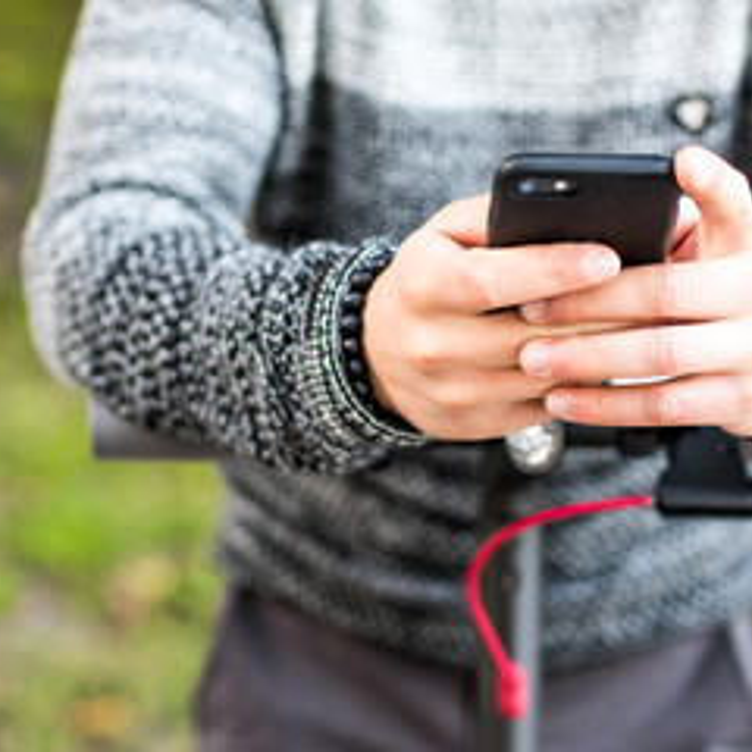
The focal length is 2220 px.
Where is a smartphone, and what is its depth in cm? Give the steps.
Pixel: (587, 202)
Endpoints: (493, 198), (678, 205)
Apparent size = √((678 - 493)² + (205 - 198)²) = 185 px
Physical size ≈ 6.3 cm
Distance = focal length × physical size / apparent size = 2220 × 6.3 / 185 = 75.6 cm
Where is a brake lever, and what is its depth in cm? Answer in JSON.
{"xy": [747, 496], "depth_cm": 93.1}
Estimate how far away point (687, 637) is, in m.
1.181
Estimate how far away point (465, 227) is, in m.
0.806
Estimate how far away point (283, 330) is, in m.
0.874
